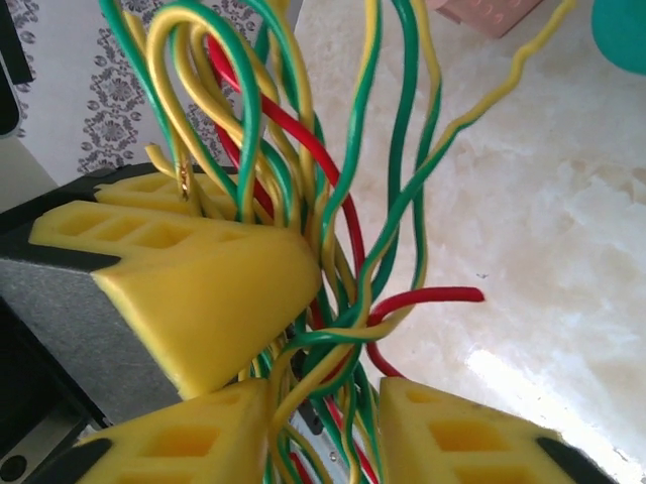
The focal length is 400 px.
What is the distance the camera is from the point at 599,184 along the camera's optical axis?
0.252 m

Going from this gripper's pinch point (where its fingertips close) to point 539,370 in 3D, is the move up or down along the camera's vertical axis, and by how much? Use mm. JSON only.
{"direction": "down", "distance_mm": 50}

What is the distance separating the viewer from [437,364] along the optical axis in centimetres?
33.7

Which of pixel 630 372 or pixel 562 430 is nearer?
pixel 630 372

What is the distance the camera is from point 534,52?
28.5cm

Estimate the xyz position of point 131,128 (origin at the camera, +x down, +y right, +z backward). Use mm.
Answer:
(-176, -285, -587)

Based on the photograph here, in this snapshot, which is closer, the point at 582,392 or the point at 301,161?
the point at 301,161

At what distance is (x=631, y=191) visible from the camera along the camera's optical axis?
0.781ft

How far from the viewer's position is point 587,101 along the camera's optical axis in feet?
0.858

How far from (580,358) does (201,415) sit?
263mm

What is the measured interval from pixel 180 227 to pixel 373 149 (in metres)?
0.363

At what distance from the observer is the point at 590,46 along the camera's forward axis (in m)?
0.263

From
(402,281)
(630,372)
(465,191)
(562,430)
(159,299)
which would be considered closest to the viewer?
(159,299)

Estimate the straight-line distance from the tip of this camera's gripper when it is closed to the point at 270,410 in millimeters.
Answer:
14

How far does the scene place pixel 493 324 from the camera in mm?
301

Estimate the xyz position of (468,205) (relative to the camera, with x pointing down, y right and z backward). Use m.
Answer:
(-0.034, 0.120, -0.326)

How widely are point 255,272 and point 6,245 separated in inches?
2.10

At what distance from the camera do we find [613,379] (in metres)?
0.237

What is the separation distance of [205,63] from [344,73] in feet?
1.426

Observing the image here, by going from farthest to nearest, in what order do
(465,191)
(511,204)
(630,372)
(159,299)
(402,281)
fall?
1. (402,281)
2. (465,191)
3. (511,204)
4. (630,372)
5. (159,299)

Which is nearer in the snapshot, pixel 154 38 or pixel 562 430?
pixel 154 38

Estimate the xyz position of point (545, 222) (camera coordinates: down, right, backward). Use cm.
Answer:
(-1.7, 15.6, -27.6)

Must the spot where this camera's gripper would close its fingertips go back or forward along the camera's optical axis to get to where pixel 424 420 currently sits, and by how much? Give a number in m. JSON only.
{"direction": "back", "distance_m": 0.023}

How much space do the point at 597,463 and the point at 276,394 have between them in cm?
25.4

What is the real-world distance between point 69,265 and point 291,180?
4.5cm

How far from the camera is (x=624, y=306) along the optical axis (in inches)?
9.29

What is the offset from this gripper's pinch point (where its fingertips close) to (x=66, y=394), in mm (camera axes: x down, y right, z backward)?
(6, -72, -16)
